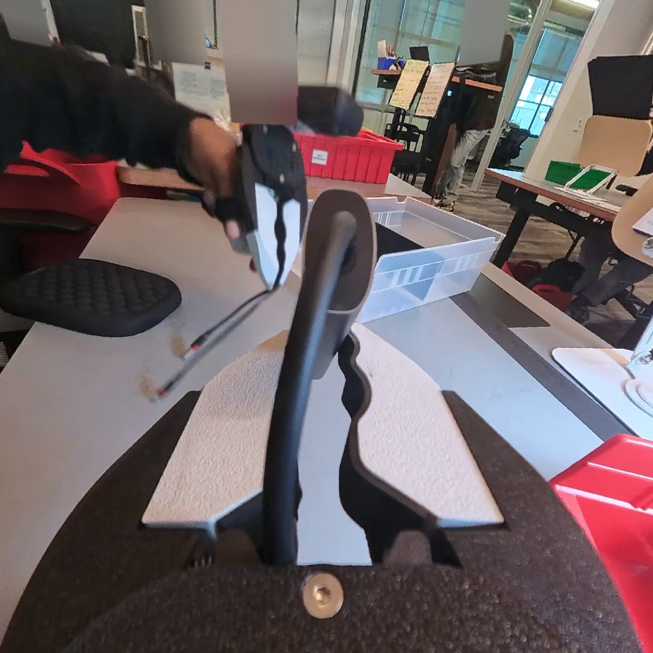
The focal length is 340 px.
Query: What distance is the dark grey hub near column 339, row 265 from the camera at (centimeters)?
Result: 7.0
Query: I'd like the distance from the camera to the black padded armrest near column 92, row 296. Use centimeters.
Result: 38.8
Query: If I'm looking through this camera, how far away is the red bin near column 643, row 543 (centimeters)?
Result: 23.0
